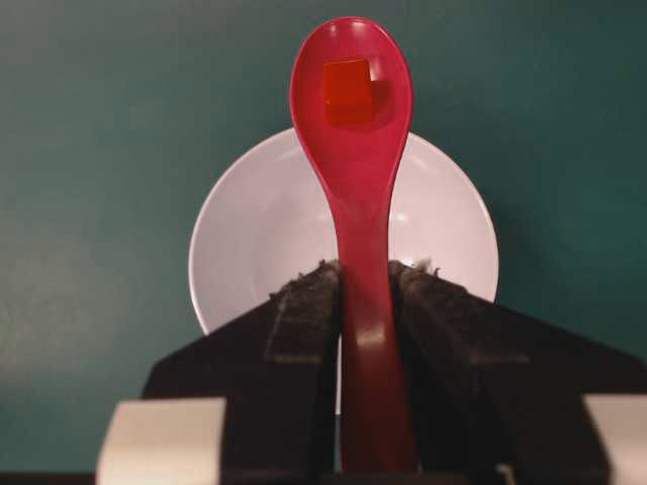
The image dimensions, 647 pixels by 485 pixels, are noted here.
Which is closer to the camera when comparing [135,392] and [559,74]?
[135,392]

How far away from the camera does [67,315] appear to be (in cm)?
39.2

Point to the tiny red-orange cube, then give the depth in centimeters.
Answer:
(349, 91), 16.3 centimeters

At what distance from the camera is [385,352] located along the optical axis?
14.3 cm

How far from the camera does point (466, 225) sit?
336mm

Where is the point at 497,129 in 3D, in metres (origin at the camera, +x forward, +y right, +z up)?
(0.410, 0.111, 0.076)

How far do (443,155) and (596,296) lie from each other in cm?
12.5

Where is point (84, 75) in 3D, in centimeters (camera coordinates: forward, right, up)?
(44.8, -16.0, 12.1)

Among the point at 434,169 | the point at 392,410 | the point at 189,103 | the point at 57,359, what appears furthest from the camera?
the point at 189,103

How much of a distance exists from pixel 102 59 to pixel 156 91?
4.9cm

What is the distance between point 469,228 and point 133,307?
0.657ft

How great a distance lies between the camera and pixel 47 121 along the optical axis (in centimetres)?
43.7

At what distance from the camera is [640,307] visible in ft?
1.203

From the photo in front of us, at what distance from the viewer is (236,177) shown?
34.5cm

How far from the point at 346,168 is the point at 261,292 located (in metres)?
0.205

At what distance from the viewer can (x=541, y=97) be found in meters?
0.415

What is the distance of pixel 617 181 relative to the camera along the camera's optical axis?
1.288ft

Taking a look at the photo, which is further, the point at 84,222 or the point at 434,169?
the point at 84,222

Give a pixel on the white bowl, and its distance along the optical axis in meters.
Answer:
(244, 243), 0.358 meters
